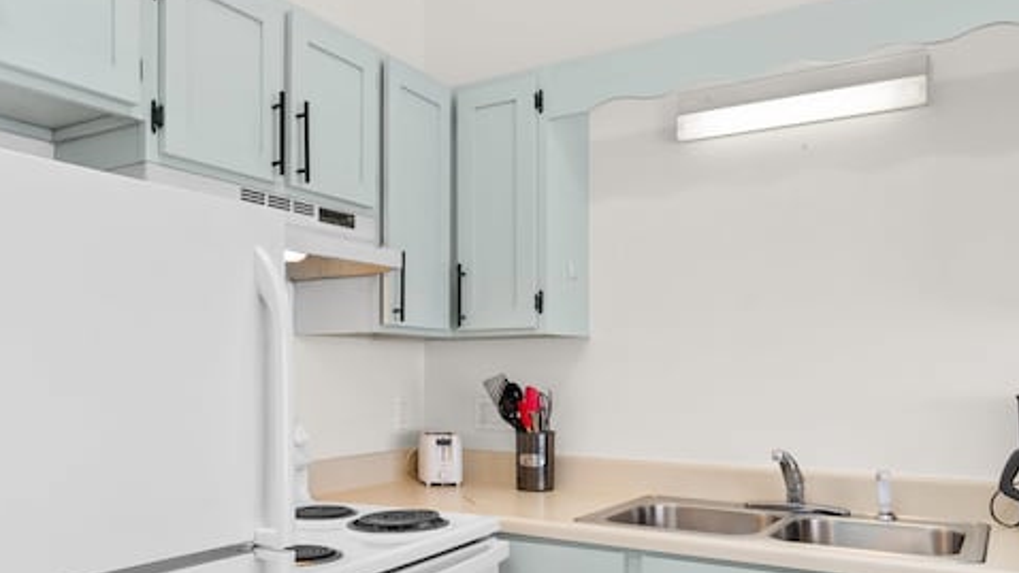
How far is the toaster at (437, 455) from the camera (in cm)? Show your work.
Edges: (439, 431), (439, 486)
Actual size ~ 17.3 cm
Size in pixels = 486 - 431 = 55 px
Focal length ~ 880 px
Depth = focal length * actual size / size in pixels = 880 * 17.3 / 55 = 276.8 cm
